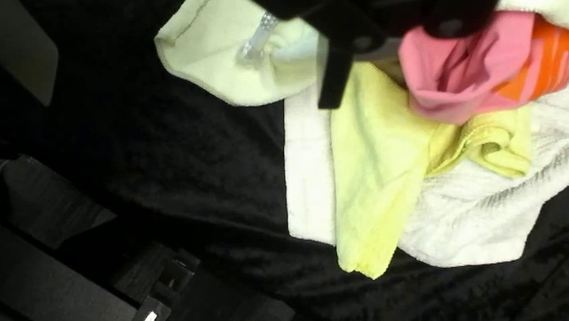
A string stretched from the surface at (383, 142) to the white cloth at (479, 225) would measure twelve centimetres.
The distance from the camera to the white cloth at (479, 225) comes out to forty-two centimetres.
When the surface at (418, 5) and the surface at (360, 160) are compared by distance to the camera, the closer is the surface at (418, 5).
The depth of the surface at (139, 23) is forty-two centimetres.
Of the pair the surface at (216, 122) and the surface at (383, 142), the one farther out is the surface at (216, 122).
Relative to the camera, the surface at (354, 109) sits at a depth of forty centimetres.
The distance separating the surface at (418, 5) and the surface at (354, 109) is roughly twenty-nine centimetres.
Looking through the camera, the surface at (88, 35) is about forty-two centimetres away.
